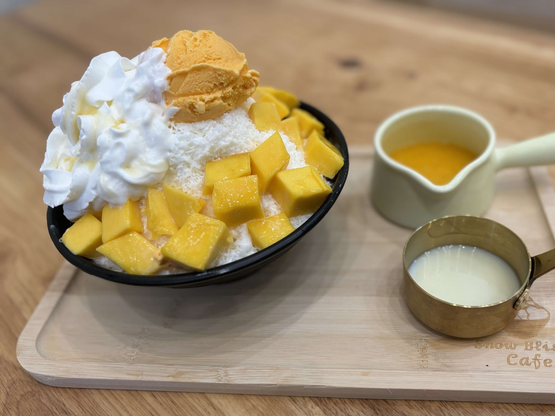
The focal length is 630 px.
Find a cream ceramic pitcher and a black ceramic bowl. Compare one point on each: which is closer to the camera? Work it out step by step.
Cream ceramic pitcher: pixel (469, 181), depth ≈ 43.6 cm
Black ceramic bowl: pixel (216, 272), depth ≈ 36.8 cm
Comparison: 36.8 < 43.6
Closer: black ceramic bowl
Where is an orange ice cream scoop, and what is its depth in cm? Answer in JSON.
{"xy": [205, 75], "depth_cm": 38.3}
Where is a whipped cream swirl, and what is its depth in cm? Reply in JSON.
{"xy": [110, 135], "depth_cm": 38.4}
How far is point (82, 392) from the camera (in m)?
0.398
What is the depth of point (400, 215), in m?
0.462
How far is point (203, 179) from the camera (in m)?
0.402
